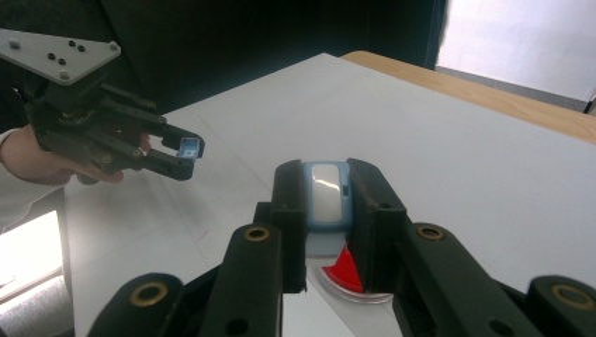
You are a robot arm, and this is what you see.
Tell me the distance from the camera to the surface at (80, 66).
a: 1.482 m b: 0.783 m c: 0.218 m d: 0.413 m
c
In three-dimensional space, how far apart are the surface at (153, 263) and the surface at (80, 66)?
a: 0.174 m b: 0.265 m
a
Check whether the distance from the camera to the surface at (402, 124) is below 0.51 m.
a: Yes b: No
a
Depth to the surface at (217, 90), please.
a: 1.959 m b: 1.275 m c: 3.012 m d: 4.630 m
b
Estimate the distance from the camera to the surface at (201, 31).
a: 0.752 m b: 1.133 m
b
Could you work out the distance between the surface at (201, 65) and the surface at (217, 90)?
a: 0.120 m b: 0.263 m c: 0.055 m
a
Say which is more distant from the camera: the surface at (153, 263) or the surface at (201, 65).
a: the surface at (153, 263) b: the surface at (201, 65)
b
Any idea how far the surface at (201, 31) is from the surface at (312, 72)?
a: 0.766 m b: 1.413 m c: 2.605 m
a
